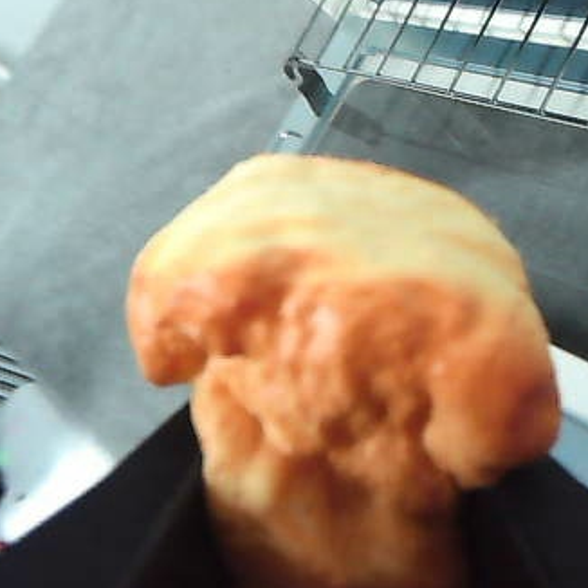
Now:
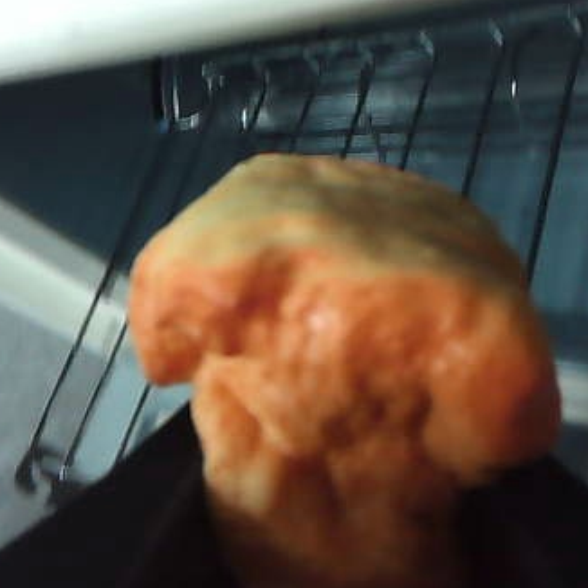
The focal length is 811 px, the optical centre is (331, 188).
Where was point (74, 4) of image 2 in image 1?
out of view
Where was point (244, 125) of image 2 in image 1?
out of view
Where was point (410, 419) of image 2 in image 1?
moved
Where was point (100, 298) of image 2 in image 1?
out of view
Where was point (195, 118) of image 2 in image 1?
out of view
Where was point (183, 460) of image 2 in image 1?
on the gripper
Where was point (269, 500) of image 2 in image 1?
moved
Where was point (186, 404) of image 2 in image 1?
on the gripper
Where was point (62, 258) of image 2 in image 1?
out of view
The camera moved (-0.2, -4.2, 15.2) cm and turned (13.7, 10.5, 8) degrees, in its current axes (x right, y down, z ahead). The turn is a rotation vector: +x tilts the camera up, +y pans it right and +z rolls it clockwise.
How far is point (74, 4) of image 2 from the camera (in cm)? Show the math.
Match in image 1: out of view, so can't triangulate
Depth by eye ≈ 10.6 cm
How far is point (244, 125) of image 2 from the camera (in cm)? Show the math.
Match in image 1: out of view, so can't triangulate
Depth by eye ≈ 33.5 cm
